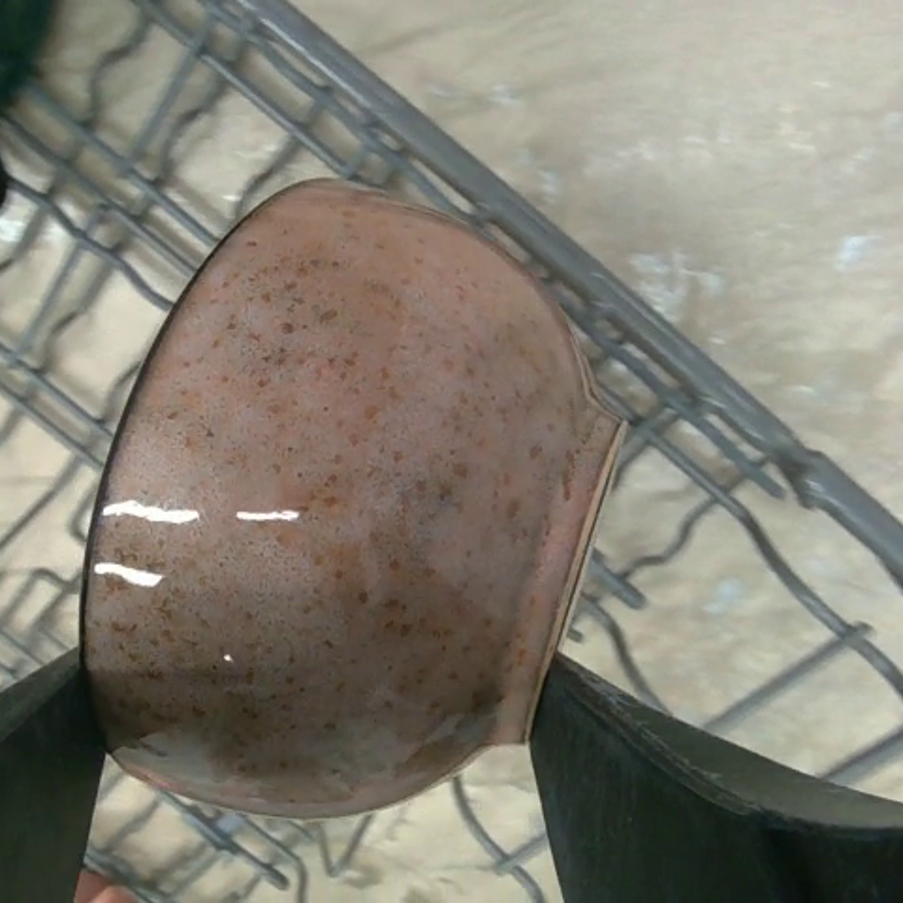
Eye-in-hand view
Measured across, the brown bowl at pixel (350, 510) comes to 0.07 metres.
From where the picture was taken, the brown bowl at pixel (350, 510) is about 0.11 metres away.
